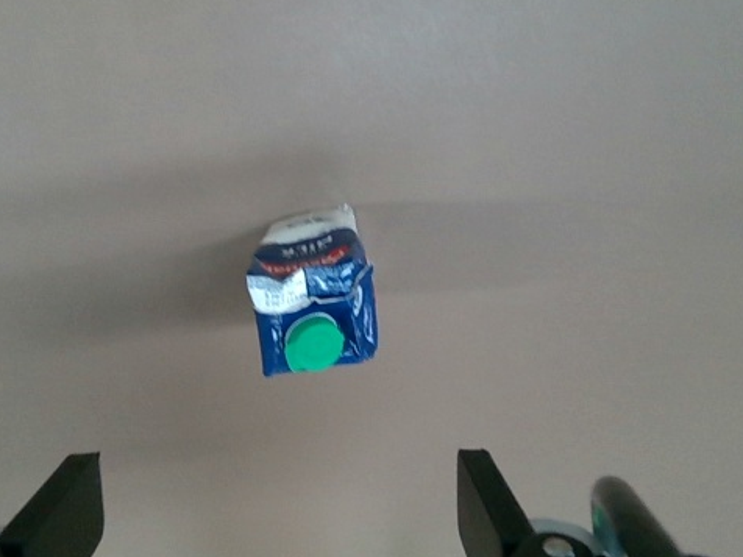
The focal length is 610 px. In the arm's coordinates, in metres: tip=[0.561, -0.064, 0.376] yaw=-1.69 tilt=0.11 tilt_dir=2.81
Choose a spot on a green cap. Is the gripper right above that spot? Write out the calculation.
Green cap: pixel (312, 347)
Going straight down, the gripper lands at: (304, 275)
Error right in the picture ≈ 0.005 m
Error up in the picture ≈ -0.041 m
Picture right, in the arm's axes = (cos(yaw), sin(yaw)) = (cos(-1.69), sin(-1.69)) = (-0.119, -0.993)
Picture up, in the arm's axes = (-sin(yaw), cos(yaw)) = (0.993, -0.119)
Move = error right × picture right + error up × picture up = 0.005 × (-0.119, -0.993) + (-0.041) × (0.993, -0.119) = (-0.041, 0.000) m
Goal = tip + move = (0.561, -0.064) + (-0.041, 0.000) = (0.520, -0.064) m
Distance to move = √((-0.041)² + 0.000²) = 0.041 m
Lined up (within 0.02 m)? 0.041 ≥ 0.02, so no
